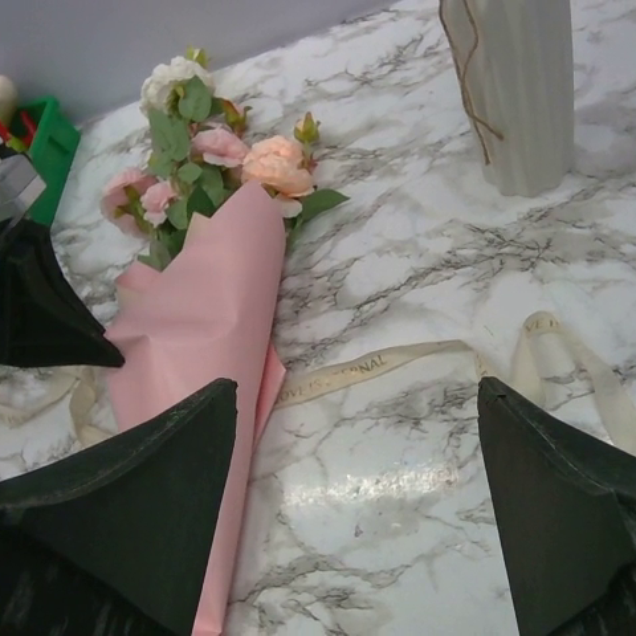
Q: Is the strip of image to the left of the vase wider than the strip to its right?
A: yes
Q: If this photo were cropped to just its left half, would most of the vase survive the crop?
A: no
